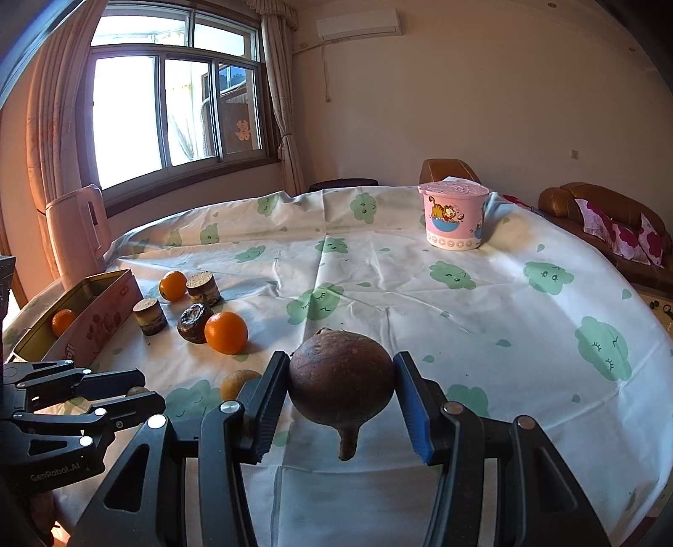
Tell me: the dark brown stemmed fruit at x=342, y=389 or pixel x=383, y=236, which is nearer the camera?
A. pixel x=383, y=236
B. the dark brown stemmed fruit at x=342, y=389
B
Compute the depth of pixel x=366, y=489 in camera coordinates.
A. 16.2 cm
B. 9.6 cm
B
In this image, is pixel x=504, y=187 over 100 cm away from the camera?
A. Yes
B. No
A
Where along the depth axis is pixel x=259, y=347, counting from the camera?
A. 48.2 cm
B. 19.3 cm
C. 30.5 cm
B
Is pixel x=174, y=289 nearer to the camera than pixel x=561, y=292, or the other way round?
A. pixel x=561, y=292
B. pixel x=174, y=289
A
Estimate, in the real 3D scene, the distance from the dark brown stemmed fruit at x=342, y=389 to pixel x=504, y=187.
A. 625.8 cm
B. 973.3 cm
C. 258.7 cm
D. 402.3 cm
C
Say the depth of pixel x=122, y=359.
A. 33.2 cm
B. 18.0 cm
B
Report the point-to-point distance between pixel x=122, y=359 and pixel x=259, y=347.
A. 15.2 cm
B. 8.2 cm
A
